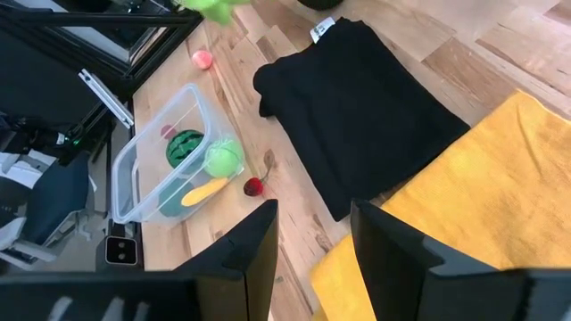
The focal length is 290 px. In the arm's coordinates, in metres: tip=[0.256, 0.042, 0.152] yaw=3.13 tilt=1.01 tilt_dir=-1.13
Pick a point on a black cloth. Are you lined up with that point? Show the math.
Black cloth: at (369, 127)
Going straight down, the gripper lands at: (418, 265)
Error right in the image ≈ -0.019 m
Error up in the image ≈ 0.131 m
Image right, in the arm's axes = (cos(yaw), sin(yaw)) = (cos(3.13), sin(3.13)) = (-1.000, 0.012)
Image up, in the arm's axes = (-sin(yaw), cos(yaw)) = (-0.012, -1.000)
Move = error right * image right + error up * image up = -0.019 * (-1.000, 0.012) + 0.131 * (-0.012, -1.000) = (0.017, -0.131) m
New position = tip + move = (0.256, 0.042) + (0.017, -0.131) = (0.273, -0.089) m
Distance to move = sqrt(0.017^2 + (-0.131)^2) = 0.132 m
Lined up (within 0.02 m)? 0.132 >= 0.02, so no
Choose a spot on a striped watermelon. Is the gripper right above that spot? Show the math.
Striped watermelon: at (185, 142)
Going straight down, the gripper lands at: (418, 265)
Error right in the image ≈ -0.240 m
Error up in the image ≈ 0.165 m
Image right, in the arm's axes = (cos(yaw), sin(yaw)) = (cos(3.13), sin(3.13)) = (-1.000, 0.012)
Image up, in the arm's axes = (-sin(yaw), cos(yaw)) = (-0.012, -1.000)
Move = error right * image right + error up * image up = -0.240 * (-1.000, 0.012) + 0.165 * (-0.012, -1.000) = (0.238, -0.168) m
New position = tip + move = (0.256, 0.042) + (0.238, -0.168) = (0.494, -0.126) m
Distance to move = sqrt(0.238^2 + (-0.168)^2) = 0.291 m
Lined up (within 0.02 m)? 0.291 >= 0.02, so no
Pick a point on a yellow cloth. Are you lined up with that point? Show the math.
Yellow cloth: at (486, 199)
Going straight down, the gripper lands at: (418, 265)
Error right in the image ≈ 0.057 m
Error up in the image ≈ 0.042 m
Image right, in the arm's axes = (cos(yaw), sin(yaw)) = (cos(3.13), sin(3.13)) = (-1.000, 0.012)
Image up, in the arm's axes = (-sin(yaw), cos(yaw)) = (-0.012, -1.000)
Move = error right * image right + error up * image up = 0.057 * (-1.000, 0.012) + 0.042 * (-0.012, -1.000) = (-0.058, -0.041) m
New position = tip + move = (0.256, 0.042) + (-0.058, -0.041) = (0.198, 0.001) m
Distance to move = sqrt((-0.058)^2 + (-0.041)^2) = 0.071 m
Lined up (within 0.02 m)? 0.071 >= 0.02, so no
